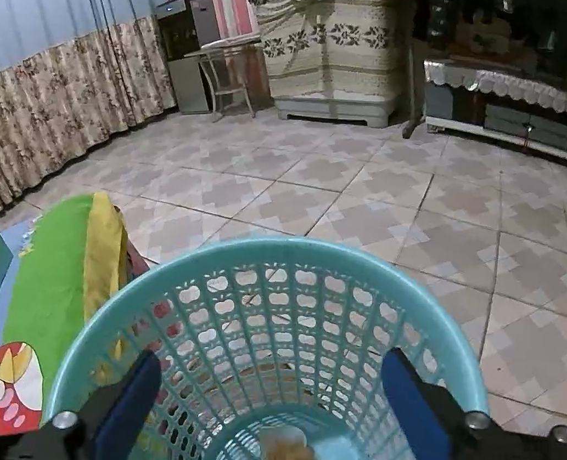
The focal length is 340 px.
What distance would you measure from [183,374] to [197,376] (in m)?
0.018

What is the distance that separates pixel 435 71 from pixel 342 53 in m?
0.506

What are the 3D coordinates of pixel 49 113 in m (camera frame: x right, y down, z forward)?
(-1.707, -0.913, 1.962)

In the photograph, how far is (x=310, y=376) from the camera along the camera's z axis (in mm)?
317

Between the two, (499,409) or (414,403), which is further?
(499,409)

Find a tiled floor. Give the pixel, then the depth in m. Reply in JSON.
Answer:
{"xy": [379, 207], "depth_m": 1.172}

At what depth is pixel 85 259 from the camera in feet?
1.070

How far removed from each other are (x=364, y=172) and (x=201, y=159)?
87.9 centimetres

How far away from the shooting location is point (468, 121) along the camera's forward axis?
1.560 metres

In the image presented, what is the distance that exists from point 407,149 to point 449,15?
71.5cm

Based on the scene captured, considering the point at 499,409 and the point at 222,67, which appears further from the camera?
the point at 222,67

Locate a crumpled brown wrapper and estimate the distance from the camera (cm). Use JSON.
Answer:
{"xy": [288, 459], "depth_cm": 27.4}

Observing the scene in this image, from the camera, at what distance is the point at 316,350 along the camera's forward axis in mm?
293

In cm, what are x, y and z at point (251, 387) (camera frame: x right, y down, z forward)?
(-3.2, 16.3, 32.4)

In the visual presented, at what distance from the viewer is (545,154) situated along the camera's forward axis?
4.659ft

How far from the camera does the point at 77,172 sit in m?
2.090

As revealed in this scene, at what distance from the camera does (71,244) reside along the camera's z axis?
34.2 centimetres

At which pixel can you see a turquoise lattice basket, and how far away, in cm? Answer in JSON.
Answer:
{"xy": [181, 306], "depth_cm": 24.9}

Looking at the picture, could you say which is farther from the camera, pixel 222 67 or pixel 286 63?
pixel 222 67

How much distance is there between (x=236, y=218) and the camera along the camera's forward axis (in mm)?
1233
